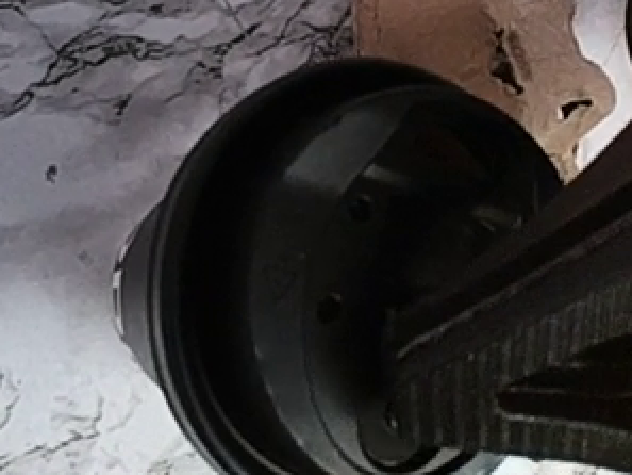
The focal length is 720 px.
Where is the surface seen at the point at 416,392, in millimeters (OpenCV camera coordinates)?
(15, 23, 105)

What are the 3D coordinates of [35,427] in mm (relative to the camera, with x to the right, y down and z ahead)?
(-83, 59, 200)

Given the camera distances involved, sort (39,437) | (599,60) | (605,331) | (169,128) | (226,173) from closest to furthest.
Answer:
(605,331) → (226,173) → (39,437) → (169,128) → (599,60)

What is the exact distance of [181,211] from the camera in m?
0.118

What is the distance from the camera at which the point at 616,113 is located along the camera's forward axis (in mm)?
334

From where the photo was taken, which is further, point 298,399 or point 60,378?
point 60,378

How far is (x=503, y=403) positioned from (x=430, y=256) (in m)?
0.031

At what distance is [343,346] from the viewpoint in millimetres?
117

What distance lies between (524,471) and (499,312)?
0.215 meters

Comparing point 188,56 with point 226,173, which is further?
point 188,56

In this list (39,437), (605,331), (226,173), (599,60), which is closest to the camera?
(605,331)

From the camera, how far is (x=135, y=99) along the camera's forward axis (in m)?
0.222

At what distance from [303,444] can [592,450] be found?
0.047 metres

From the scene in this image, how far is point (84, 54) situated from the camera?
215mm

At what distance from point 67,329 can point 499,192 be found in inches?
5.35

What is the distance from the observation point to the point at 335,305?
11.8 centimetres

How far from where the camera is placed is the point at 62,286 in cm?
20.7

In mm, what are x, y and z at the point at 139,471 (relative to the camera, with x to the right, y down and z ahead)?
(-53, 75, 214)

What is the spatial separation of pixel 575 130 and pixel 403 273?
16.9 cm

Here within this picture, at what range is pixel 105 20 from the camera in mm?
219

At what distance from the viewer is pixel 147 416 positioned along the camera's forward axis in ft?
0.712

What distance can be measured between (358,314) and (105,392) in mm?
122

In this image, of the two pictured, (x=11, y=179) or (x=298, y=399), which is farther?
(x=11, y=179)
